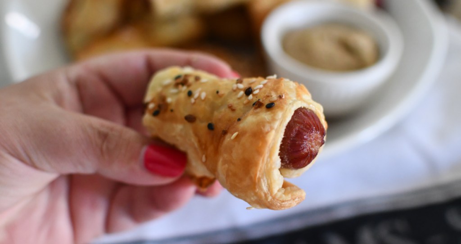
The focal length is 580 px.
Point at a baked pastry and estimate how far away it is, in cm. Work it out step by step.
Pixel: (238, 132)
Edges: (146, 94), (313, 162)
Size in the image = sqrt((313 - 146)**2 + (162 - 94)**2) = 180 px
Actual size ~ 6.3 cm
Distance from the camera = focal length * actual size / size in the image = 580 * 6.3 / 180 = 20.3 cm
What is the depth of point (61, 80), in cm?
27.9
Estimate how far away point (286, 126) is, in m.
0.198
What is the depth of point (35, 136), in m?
0.231
